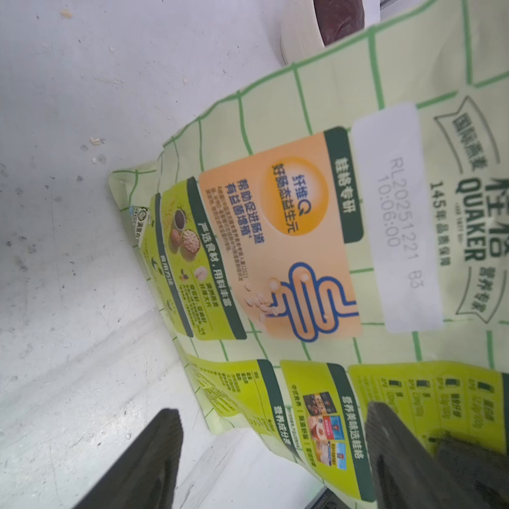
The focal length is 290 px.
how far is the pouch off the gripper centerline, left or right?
right: 41 mm
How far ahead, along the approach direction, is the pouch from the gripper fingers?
16 mm
